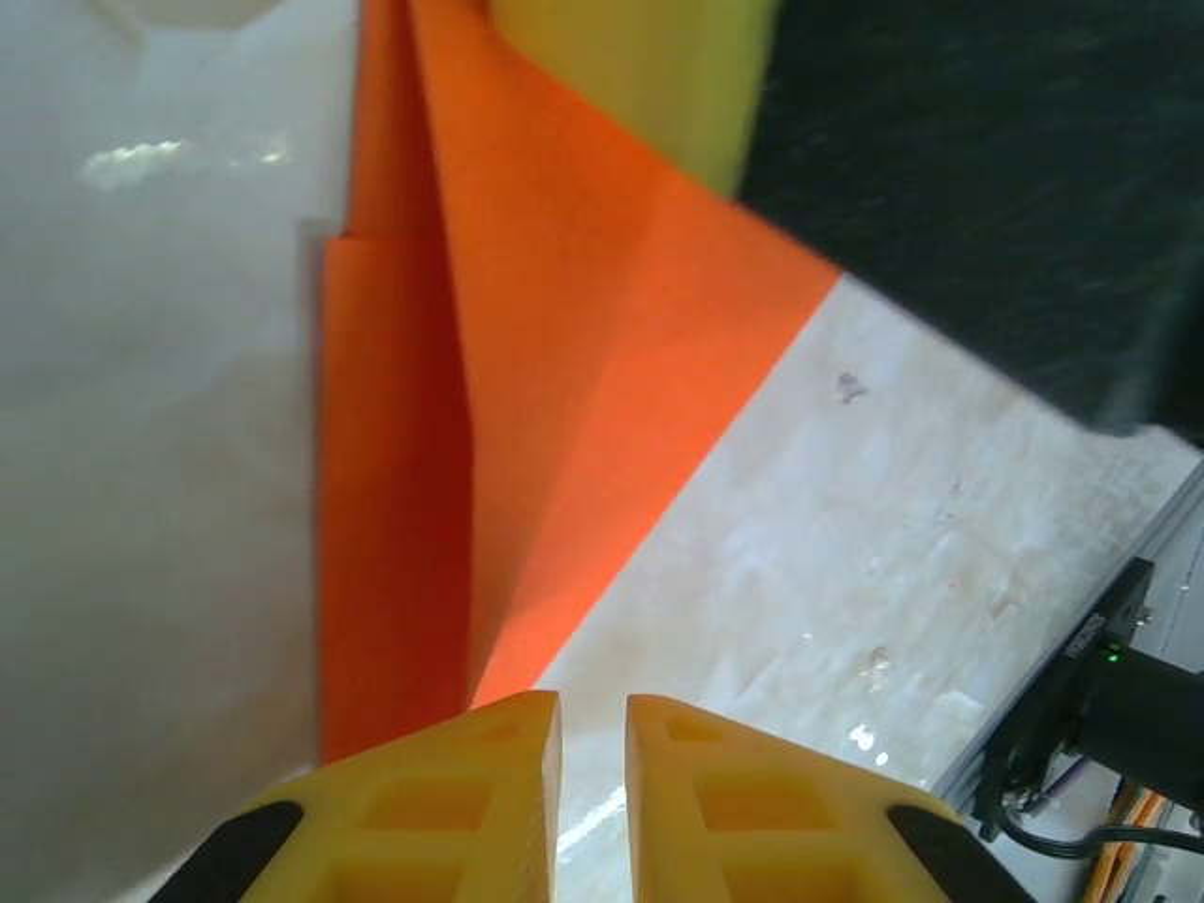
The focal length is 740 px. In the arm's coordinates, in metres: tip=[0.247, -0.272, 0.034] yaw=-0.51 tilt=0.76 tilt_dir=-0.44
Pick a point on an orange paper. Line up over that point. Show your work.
Orange paper: at (565, 377)
Spot straight below the gripper: (498, 652)
Gap right in the picture ≈ 0.013 m
Gap up in the picture ≈ 0.039 m
Picture right, in the arm's axes = (cos(yaw), sin(yaw)) = (cos(-0.51), sin(-0.51)) = (0.873, -0.488)
Picture up, in the arm's axes = (-sin(yaw), cos(yaw)) = (0.488, 0.873)
Move = gap right × picture right + gap up × picture up = 0.013 × (0.873, -0.488) + 0.039 × (0.488, 0.873) = (0.030, 0.028) m
Goal = tip + move = (0.247, -0.272) + (0.030, 0.028) = (0.277, -0.244) m
Distance to move = √(0.030² + 0.028²) = 0.041 m
Lined up before the move (within 0.02 m)? 0.041 ≥ 0.02, so no
